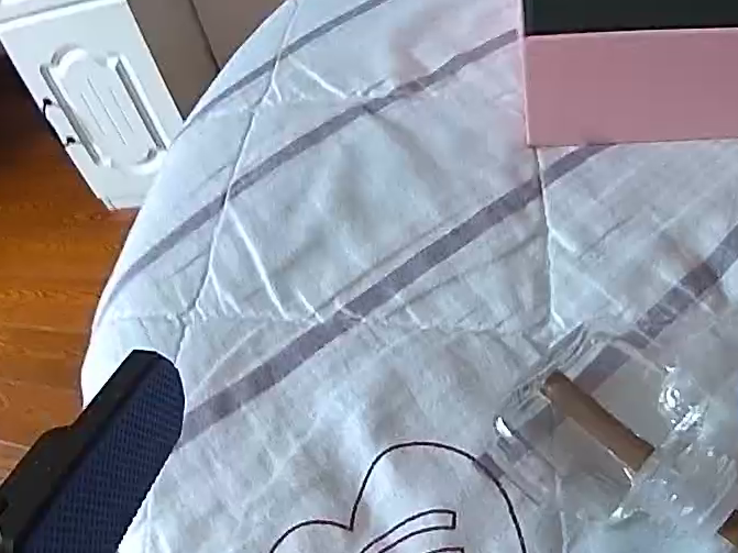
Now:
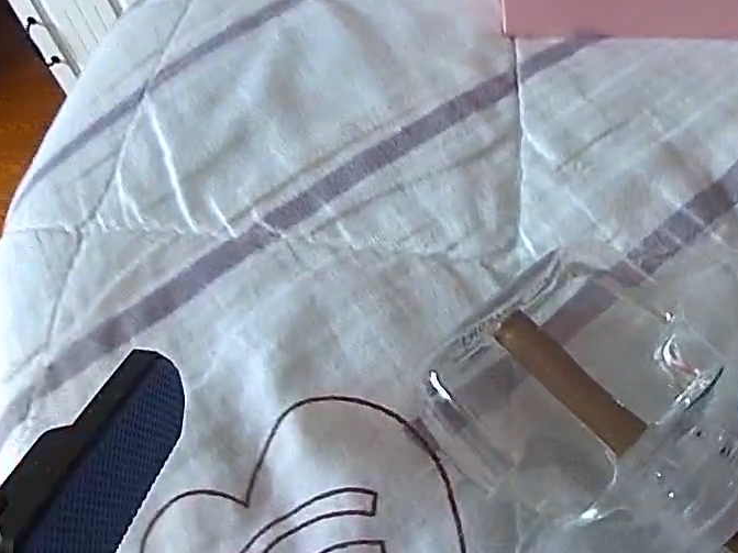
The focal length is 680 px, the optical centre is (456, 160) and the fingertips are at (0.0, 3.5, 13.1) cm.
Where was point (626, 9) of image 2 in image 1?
[627, 119]
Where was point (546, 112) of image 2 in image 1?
[566, 212]
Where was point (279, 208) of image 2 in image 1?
[358, 297]
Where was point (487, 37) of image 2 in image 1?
[515, 150]
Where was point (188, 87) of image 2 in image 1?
[266, 196]
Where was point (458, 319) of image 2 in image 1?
[510, 379]
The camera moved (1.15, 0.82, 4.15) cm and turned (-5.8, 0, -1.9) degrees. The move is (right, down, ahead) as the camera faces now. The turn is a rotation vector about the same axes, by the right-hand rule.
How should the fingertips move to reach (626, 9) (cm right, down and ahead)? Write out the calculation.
Same point in image 1: (627, 119)
Lens distortion: too large to triangulate
Depth ≈ 18.0 cm
Right of the camera ≈ 4.7 cm
Down from the camera ≈ -4.2 cm
From the fingertips = (right, down, depth) − fingertips = (4.7, -4.2, 18.0) − (0.0, 3.5, 13.1) = (4.7, -7.7, 4.9) cm
Between the fingers? no
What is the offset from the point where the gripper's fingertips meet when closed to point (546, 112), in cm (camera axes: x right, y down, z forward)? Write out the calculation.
Same point in image 1: (566, 212)
Lens distortion: small
Corrected for the turn = (566, 212) rotated by (5.8, 0, 1.9) degrees = (565, 147)
Parallax in y = 147 − 112 = 35 px
Pixels from centre = 147 − 160 = -13 px
Depth = (focal length × move down − pixels from centre × move ahead) ÷ parallax = (680 × 0.82 − (-13) × 4.15) ÷ 35 = (557.6 − (-53.95)) ÷ 35 = 611.55 ÷ 35 = 17.5 cm
Right of the camera = (x − centre x) × depth ÷ focal length = (546 − 456) × 17.5 ÷ 680 = 2.3 cm
Down from the camera = (y − centre y) × depth ÷ focal length = (112 − 160) × 17.5 ÷ 680 = -1.2 cm
From the fingertips = (right, down, depth) − fingertips = (2.3, -1.2, 17.5) − (0.0, 3.5, 13.1) = (2.3, -4.7, 4.4) cm
Between the fingers? no
